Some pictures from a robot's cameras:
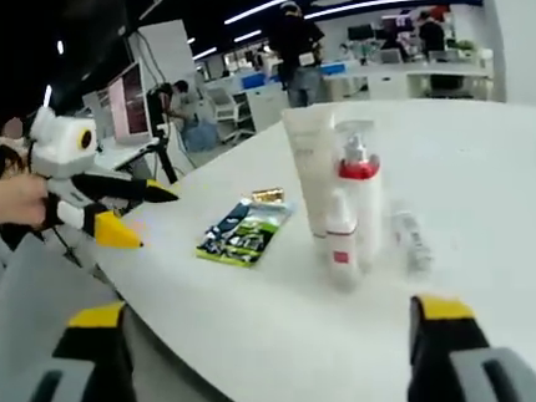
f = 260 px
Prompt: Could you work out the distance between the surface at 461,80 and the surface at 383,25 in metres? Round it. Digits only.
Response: 2.4

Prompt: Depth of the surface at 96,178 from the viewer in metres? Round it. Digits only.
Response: 0.3

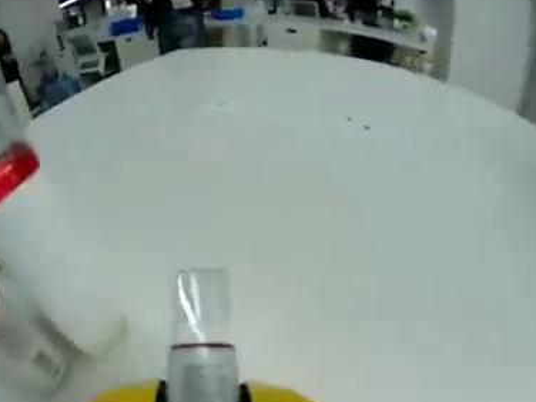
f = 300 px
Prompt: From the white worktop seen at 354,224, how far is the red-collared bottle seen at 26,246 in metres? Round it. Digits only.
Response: 0.2

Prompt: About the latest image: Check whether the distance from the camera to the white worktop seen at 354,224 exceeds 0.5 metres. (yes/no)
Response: no

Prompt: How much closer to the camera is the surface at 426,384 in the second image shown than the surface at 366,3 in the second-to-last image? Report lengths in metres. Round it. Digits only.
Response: 3.7

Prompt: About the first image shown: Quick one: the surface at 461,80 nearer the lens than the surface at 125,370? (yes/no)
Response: no

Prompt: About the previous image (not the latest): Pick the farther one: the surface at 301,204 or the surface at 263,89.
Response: surface at 263,89

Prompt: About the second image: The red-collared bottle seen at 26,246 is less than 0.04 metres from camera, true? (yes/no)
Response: no

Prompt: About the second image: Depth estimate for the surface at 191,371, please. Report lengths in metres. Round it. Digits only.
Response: 0.1

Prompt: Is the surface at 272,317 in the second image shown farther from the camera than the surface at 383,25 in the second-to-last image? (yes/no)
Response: no

